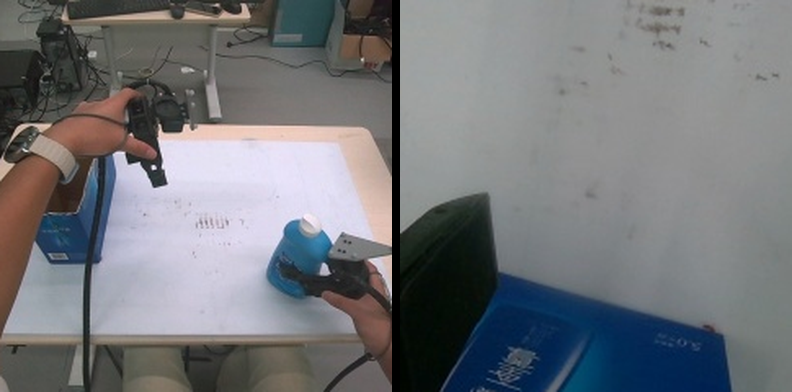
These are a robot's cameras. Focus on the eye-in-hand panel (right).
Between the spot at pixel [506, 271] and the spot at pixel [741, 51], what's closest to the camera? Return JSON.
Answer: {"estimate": "spot at pixel [741, 51]"}
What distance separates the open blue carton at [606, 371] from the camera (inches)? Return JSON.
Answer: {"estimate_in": 9.7}
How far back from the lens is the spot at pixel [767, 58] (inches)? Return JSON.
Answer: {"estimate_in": 10.5}
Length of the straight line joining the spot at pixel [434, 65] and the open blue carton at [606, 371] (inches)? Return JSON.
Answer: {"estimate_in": 9.3}
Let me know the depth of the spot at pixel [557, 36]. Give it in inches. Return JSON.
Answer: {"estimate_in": 11.4}
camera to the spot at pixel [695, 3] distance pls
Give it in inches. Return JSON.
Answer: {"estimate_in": 10.5}
